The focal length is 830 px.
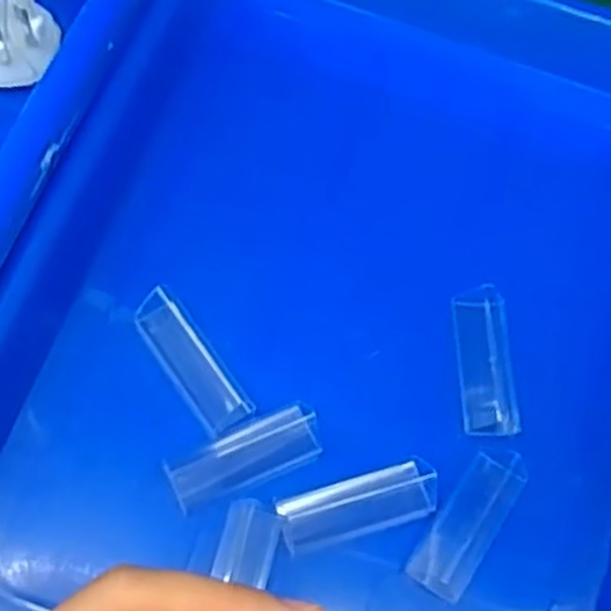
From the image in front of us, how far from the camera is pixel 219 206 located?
0.336m

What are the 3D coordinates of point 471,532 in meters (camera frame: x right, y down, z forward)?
(0.057, 0.079, 0.283)

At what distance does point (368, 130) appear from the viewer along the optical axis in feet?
1.174

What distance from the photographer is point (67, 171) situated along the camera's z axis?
303mm

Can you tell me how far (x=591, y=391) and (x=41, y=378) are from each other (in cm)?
20.5

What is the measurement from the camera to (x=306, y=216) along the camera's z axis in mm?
344

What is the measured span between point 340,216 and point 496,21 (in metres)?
0.104

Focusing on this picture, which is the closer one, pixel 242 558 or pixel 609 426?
pixel 242 558

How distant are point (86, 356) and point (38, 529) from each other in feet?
0.211

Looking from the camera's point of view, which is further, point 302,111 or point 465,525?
point 302,111

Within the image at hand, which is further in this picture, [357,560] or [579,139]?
[579,139]

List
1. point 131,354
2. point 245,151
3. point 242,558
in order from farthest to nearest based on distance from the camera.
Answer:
point 245,151, point 131,354, point 242,558

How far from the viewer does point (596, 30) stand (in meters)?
0.357

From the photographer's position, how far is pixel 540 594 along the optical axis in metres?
0.280

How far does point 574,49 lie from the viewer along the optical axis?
361 mm

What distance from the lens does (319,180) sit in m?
0.349

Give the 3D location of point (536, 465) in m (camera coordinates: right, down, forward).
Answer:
(0.085, 0.060, 0.306)

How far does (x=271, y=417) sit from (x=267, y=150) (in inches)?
4.58

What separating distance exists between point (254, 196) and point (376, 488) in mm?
129

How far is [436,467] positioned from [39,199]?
0.169 m

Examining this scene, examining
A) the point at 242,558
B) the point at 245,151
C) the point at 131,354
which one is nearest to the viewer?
the point at 242,558

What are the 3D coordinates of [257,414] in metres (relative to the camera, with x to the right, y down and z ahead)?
(-0.017, 0.040, 0.296)

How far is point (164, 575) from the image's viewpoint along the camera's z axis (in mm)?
189
